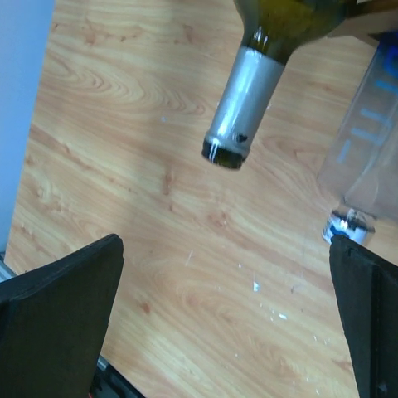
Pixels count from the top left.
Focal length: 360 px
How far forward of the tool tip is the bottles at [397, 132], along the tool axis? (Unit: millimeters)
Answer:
approximately 112 mm
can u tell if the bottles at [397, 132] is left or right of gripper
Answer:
right
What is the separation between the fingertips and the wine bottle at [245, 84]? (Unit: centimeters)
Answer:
approximately 9.9 cm
